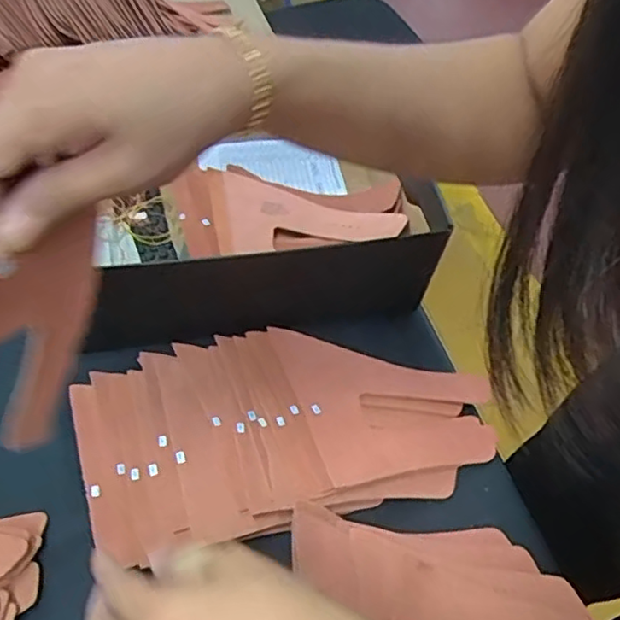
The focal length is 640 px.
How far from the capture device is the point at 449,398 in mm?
536

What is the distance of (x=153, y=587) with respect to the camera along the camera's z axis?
306 millimetres

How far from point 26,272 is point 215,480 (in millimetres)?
247

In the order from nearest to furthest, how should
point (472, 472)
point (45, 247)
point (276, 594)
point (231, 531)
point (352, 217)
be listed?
point (45, 247), point (276, 594), point (231, 531), point (472, 472), point (352, 217)

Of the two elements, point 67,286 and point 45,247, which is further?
point 67,286

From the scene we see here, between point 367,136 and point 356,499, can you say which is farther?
point 356,499

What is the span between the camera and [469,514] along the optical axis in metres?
0.485

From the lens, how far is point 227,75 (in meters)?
0.260

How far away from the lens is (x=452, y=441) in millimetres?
509

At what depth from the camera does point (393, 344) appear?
598 millimetres

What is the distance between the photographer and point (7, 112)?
0.229 metres

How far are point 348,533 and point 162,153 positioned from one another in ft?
0.992

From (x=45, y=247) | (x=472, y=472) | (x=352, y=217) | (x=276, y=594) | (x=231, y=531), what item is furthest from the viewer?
(x=352, y=217)

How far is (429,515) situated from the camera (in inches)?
18.93

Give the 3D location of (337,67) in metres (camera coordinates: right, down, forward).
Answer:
(0.013, -0.113, 0.297)

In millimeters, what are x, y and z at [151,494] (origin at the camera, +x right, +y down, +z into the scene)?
(-116, 135, 467)

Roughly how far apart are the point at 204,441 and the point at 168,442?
0.090 ft

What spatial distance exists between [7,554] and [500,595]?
0.327m

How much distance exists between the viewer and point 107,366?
1.723 feet

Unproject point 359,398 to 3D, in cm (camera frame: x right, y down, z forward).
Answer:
(4.0, 7.1, 51.4)

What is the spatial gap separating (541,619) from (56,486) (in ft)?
1.150

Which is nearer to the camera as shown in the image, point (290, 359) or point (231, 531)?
point (231, 531)

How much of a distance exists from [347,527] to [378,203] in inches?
11.37
